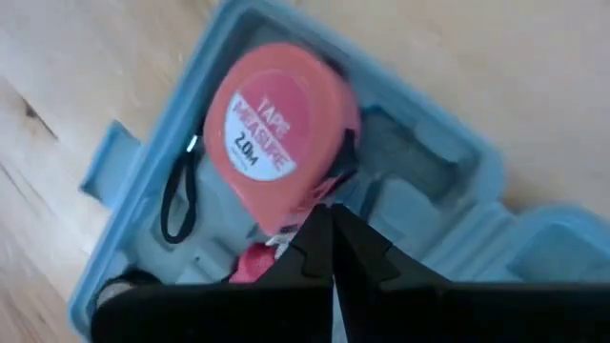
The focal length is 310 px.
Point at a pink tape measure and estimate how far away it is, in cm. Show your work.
Position in the image: (282, 125)
Endpoints: (225, 77), (335, 187)
Apparent size = sqrt((335 - 225)**2 + (187 - 77)**2) = 156 px
True size ~ 5.8 cm
Distance = focal length * true size / apparent size = 310 * 5.8 / 156 = 11.5 cm
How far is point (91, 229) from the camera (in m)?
0.190
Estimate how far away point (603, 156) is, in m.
0.108
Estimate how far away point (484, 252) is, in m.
0.107
